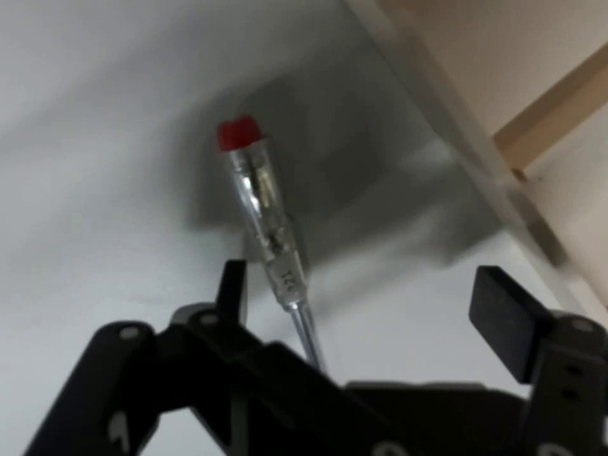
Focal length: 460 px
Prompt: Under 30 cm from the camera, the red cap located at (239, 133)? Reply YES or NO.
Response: YES.

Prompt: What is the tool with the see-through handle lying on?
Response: It is lying on a pale, smooth surface.

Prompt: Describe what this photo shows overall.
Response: A screwdriver with a clear handle and a red end lies on a pale surface. Black gripper fingers reach in from the bottom of the photo, and a light wooden edge runs along the upper right. Soft shadows fall across the surface.

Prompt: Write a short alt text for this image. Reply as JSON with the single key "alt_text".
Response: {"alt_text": "A clear-handled screwdriver with a red end on a pale surface, seen from above between black gripper fingers."}

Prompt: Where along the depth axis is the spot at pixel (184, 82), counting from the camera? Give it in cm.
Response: Approximately 16 cm.

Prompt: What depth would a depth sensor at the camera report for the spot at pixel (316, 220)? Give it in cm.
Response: Approximately 18 cm.

